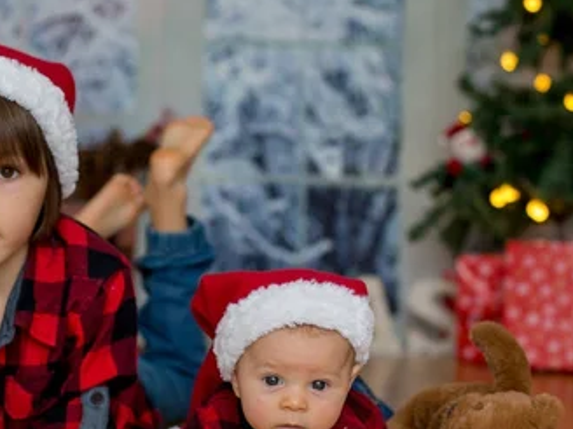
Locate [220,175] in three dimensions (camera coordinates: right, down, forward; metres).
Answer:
(-0.20, -0.12, 3.77)

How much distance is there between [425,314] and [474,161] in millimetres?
546

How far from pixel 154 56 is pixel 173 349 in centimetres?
184

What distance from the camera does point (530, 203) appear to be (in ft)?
10.9

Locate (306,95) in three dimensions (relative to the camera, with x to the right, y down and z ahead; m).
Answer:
(0.06, -0.37, 3.78)

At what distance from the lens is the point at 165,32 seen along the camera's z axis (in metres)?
3.74

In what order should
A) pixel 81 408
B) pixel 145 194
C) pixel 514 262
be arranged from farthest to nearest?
pixel 514 262 → pixel 145 194 → pixel 81 408

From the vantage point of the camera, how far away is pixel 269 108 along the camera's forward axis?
3784mm

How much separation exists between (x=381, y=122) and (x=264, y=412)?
2.46 m

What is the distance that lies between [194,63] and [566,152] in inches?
47.0

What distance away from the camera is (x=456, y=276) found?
11.6ft

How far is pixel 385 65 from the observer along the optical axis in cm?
380

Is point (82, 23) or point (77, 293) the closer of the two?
point (77, 293)

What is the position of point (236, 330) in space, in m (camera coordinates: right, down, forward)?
(-0.06, 0.14, 1.45)

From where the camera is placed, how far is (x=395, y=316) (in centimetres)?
377

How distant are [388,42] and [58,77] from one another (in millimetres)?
2338

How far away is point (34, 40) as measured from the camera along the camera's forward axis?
3.70 m

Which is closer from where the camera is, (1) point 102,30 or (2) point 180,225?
(2) point 180,225

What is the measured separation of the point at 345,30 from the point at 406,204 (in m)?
0.57

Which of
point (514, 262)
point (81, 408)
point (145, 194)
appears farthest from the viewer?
point (514, 262)

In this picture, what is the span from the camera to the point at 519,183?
11.0 ft

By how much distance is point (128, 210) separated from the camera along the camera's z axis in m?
2.15

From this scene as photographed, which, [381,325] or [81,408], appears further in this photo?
[381,325]
